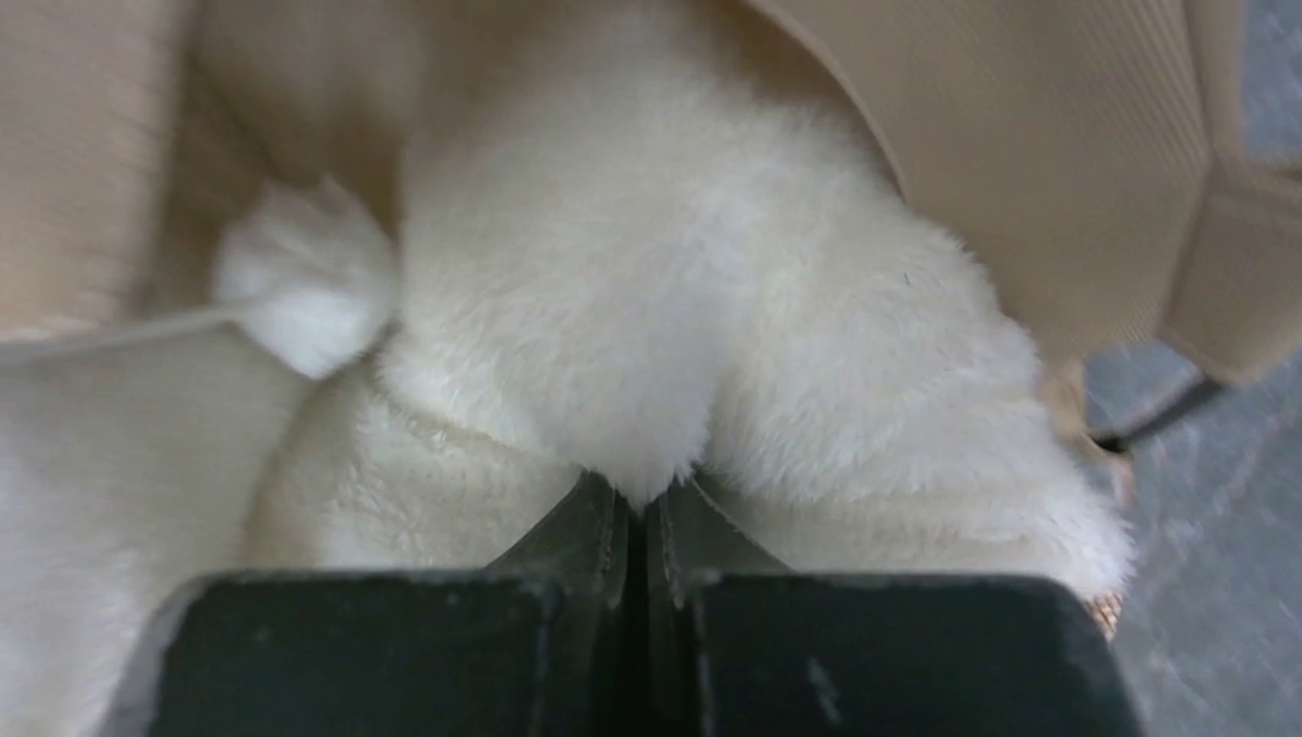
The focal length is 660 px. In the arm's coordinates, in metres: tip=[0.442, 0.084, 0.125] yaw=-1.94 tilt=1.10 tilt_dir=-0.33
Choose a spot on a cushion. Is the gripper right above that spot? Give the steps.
Cushion: at (614, 338)
Where the gripper would land: (639, 448)
Error right in the picture ~ -0.001 m
Error up in the picture ~ 0.016 m
Picture right, in the arm's axes = (cos(yaw), sin(yaw)) = (cos(-1.94), sin(-1.94)) = (-0.361, -0.933)
Picture up, in the arm's axes = (-sin(yaw), cos(yaw)) = (0.933, -0.361)
Move = error right * picture right + error up * picture up = -0.001 * (-0.361, -0.933) + 0.016 * (0.933, -0.361) = (0.015, -0.005) m
Target = tip + move = (0.442, 0.084) + (0.015, -0.005) = (0.457, 0.079) m
Length of the move = sqrt(0.015**2 + (-0.005)**2) = 0.016 m
Lined up (within 0.02 m)? 0.016 < 0.02, so yes
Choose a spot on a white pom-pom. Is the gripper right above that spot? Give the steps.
White pom-pom: at (307, 292)
Where the gripper would land: (639, 448)
Error right in the picture ~ -0.061 m
Error up in the picture ~ 0.028 m
Picture right, in the arm's axes = (cos(yaw), sin(yaw)) = (cos(-1.94), sin(-1.94)) = (-0.361, -0.933)
Picture up, in the arm's axes = (-sin(yaw), cos(yaw)) = (0.933, -0.361)
Move = error right * picture right + error up * picture up = -0.061 * (-0.361, -0.933) + 0.028 * (0.933, -0.361) = (0.048, 0.047) m
Target = tip + move = (0.442, 0.084) + (0.048, 0.047) = (0.490, 0.131) m
Length of the move = sqrt(0.048**2 + 0.047**2) = 0.067 m
Lined up (within 0.02 m)? 0.067 >= 0.02, so no
